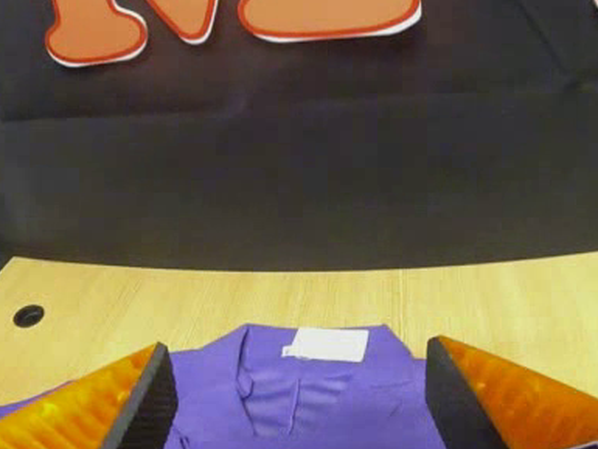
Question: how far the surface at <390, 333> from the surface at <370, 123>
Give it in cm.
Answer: 28.0 centimetres

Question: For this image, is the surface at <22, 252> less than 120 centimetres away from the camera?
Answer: yes

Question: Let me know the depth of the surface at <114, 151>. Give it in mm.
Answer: 539 millimetres

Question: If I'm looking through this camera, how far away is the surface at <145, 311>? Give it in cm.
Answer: 67.4 centimetres

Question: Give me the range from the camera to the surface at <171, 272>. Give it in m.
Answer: 0.737 metres

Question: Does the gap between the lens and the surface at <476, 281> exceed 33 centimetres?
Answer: yes

